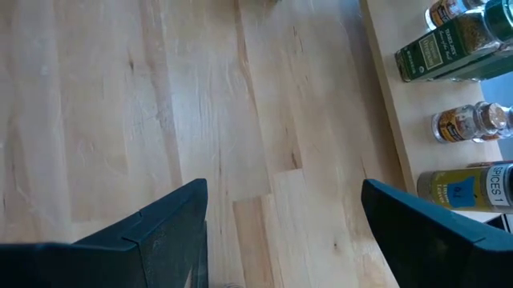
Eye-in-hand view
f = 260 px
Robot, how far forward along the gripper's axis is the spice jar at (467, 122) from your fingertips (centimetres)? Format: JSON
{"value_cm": 18.7}
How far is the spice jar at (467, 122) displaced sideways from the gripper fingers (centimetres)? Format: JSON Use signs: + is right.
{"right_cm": 22.4}
